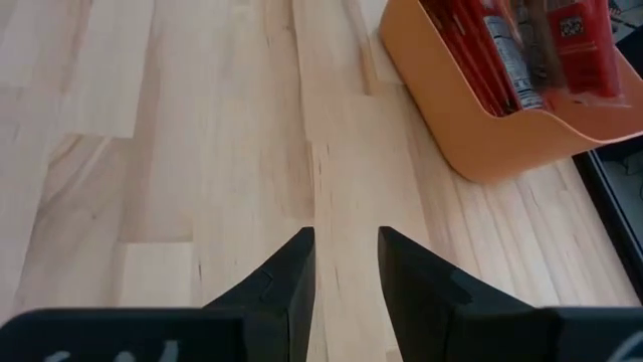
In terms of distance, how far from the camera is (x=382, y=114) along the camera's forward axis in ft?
1.129

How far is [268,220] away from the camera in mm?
251

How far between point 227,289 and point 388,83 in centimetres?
27.4

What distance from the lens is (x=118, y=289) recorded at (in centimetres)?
19.9

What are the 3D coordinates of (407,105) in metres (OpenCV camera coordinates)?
(0.100, -0.087, 0.364)

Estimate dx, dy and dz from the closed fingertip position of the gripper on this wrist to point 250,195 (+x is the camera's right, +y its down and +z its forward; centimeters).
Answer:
(-6.4, -0.8, 14.5)

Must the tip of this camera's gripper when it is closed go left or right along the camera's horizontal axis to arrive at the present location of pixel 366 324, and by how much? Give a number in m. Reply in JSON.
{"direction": "right", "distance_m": 0.026}

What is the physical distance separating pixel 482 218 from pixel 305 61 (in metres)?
0.244

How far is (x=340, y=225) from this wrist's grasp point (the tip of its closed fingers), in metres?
0.164

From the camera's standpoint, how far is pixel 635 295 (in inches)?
14.59

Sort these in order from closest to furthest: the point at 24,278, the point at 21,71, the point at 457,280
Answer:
the point at 457,280, the point at 24,278, the point at 21,71

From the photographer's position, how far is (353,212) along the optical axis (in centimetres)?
28.1

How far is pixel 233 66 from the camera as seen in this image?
0.300 m

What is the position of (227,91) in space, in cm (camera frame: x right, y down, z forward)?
(-8.1, -8.1, 28.6)

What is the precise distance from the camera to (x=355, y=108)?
1.093 feet

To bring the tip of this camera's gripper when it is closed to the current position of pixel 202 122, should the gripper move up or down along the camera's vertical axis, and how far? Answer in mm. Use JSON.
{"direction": "up", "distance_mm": 68}

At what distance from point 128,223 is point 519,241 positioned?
0.363 m

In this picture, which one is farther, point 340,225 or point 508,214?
point 508,214

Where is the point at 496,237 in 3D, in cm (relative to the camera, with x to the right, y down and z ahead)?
(18.2, 5.7, 33.0)

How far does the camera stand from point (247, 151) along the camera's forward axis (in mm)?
269

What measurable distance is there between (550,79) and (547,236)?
0.553ft

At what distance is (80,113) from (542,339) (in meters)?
0.288

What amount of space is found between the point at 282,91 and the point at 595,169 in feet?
1.341

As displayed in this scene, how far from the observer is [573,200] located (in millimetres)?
401

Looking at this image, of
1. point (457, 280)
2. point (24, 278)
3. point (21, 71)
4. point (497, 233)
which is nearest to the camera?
point (457, 280)

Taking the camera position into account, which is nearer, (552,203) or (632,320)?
(632,320)

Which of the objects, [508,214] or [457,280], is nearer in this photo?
[457,280]
